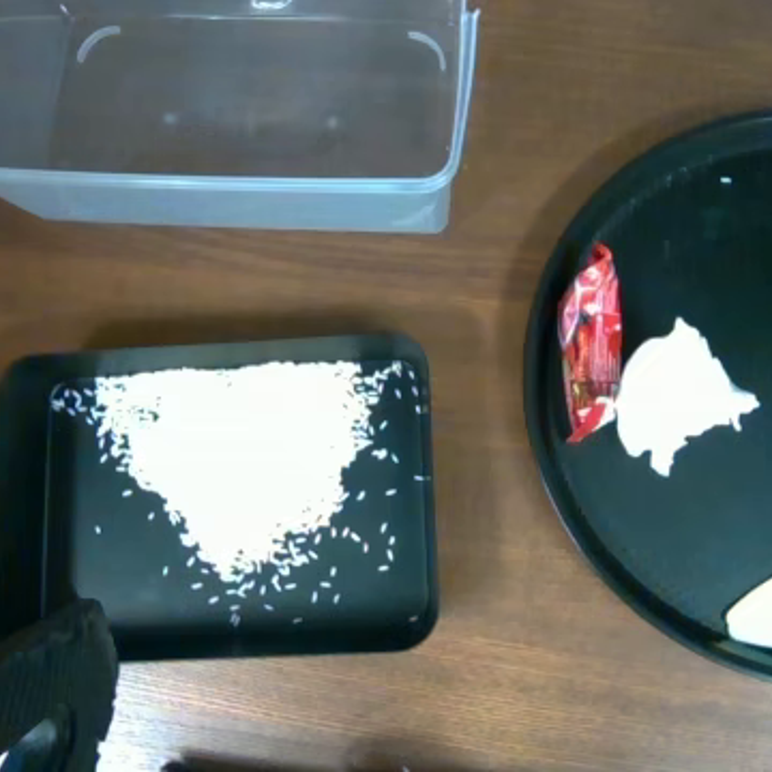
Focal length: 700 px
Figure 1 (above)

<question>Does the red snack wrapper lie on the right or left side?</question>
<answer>Right.</answer>
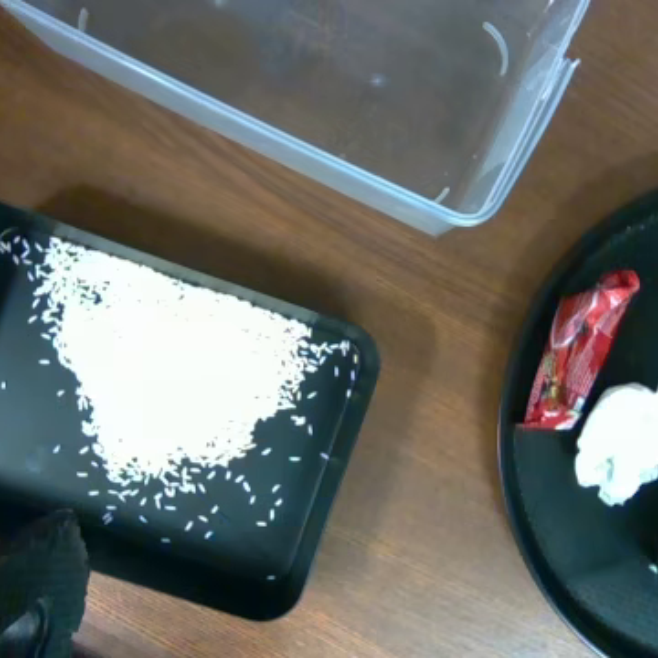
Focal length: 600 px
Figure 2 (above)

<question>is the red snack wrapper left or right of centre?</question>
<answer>Right.</answer>
